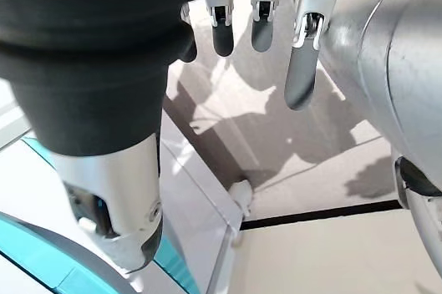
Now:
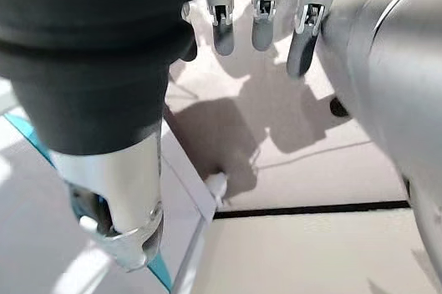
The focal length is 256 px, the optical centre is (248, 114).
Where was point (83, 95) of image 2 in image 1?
on the gripper
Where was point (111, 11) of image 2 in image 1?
on the gripper
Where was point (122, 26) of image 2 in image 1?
on the gripper
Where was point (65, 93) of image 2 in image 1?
on the gripper
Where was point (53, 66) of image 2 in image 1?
on the gripper
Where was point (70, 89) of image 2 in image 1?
on the gripper
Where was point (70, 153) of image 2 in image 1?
on the gripper
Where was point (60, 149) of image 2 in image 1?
on the gripper
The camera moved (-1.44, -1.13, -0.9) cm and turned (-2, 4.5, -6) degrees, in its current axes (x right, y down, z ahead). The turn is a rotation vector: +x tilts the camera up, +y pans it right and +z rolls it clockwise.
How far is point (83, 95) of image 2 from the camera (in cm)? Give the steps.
Match in image 1: it moves with the camera, so can't triangulate
Depth by eye ≈ 5.3 cm
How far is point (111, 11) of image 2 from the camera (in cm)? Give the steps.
Match in image 1: it moves with the camera, so can't triangulate
Depth by eye ≈ 4.7 cm
